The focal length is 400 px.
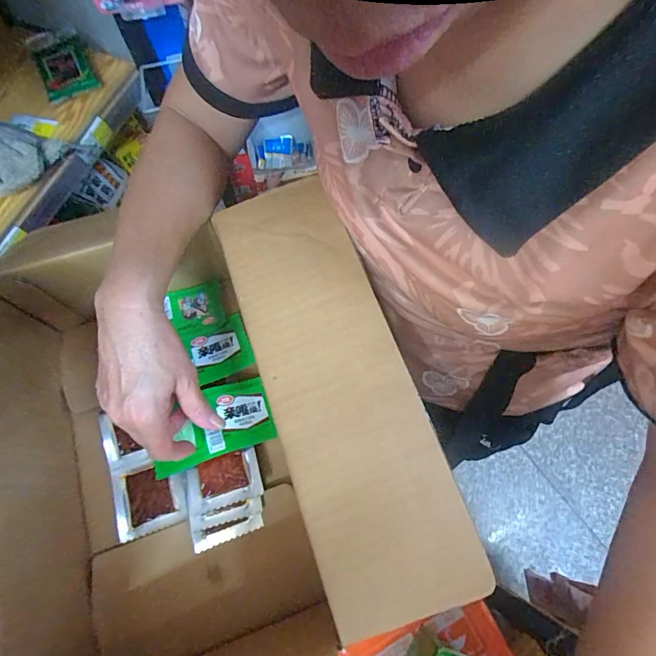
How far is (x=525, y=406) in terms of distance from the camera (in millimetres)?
395

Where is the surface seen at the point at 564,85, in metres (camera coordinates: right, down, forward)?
(0.095, -0.097, 0.162)

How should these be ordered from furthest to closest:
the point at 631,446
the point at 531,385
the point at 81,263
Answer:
the point at 631,446 > the point at 81,263 > the point at 531,385

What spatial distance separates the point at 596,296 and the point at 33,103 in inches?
40.84

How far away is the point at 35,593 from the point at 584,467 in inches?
37.85

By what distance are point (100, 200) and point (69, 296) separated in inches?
19.49

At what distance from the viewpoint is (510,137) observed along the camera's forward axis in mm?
182

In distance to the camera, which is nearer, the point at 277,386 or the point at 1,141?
the point at 277,386

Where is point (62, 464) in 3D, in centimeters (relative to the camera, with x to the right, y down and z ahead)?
(-26.0, 13.4, 39.6)

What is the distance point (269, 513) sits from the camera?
0.391 metres

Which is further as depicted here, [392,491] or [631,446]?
[631,446]

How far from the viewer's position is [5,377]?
14.02 inches

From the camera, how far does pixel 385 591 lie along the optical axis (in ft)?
0.876

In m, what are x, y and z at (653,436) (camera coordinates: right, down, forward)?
(0.244, 0.082, 0.303)

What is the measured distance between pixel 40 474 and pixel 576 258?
1.452ft

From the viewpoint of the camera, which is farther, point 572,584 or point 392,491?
point 572,584

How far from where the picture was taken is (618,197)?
0.167 meters

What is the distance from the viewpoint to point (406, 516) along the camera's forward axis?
276mm

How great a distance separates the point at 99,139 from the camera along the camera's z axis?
702mm

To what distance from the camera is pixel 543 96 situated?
0.169 metres

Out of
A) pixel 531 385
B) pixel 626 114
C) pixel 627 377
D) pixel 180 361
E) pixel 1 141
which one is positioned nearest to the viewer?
pixel 626 114

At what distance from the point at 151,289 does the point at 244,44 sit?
0.667 ft

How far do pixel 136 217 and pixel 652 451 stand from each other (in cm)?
44.0
